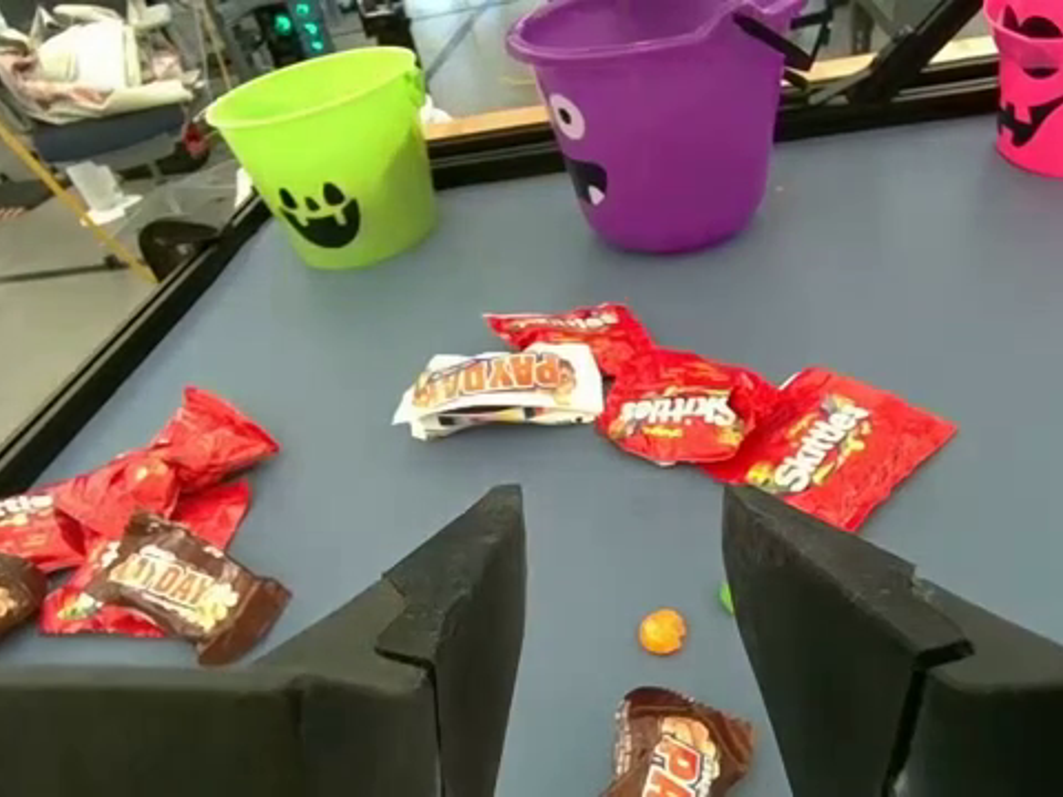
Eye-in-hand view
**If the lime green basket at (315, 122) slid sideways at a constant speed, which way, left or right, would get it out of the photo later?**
Right

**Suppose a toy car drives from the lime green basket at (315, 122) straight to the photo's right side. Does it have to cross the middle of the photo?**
Yes

